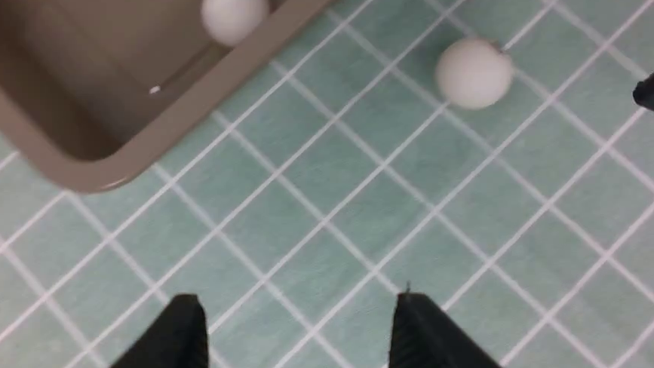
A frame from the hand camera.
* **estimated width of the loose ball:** 0.039 m
